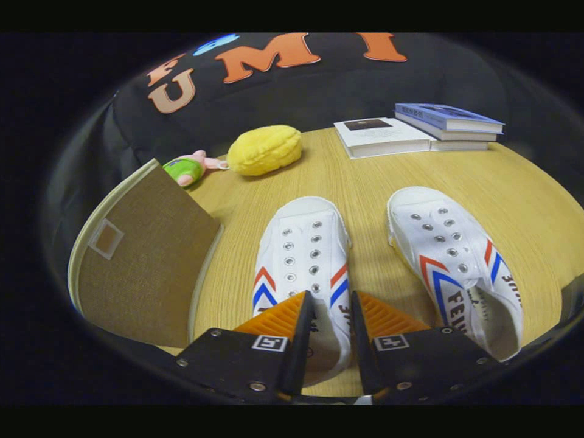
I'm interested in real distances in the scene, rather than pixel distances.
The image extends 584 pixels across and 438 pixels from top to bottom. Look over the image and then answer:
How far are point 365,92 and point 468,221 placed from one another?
66.1 cm

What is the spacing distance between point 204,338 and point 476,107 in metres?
1.021

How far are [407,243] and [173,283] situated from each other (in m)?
0.238

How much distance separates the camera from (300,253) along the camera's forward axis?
159 millimetres

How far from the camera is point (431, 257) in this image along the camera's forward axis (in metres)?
0.114

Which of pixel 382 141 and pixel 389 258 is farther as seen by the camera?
pixel 382 141

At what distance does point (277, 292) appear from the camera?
0.144 metres

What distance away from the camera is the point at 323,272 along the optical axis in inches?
5.56

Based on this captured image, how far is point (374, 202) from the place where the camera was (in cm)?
23.8

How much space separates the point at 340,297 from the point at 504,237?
7.90 inches

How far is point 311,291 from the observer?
0.133 meters

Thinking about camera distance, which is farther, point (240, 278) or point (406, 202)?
point (240, 278)

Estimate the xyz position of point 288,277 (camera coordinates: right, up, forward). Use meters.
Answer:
(-0.004, -0.052, 0.149)

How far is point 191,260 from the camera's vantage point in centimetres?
22.0

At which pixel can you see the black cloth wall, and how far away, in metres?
[326, 91], 0.550 metres

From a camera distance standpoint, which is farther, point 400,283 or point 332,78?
point 332,78

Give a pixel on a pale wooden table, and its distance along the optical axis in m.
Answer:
(363,182), 0.279 m

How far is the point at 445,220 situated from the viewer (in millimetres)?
131

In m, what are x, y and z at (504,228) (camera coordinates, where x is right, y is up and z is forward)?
(0.238, -0.009, 0.129)
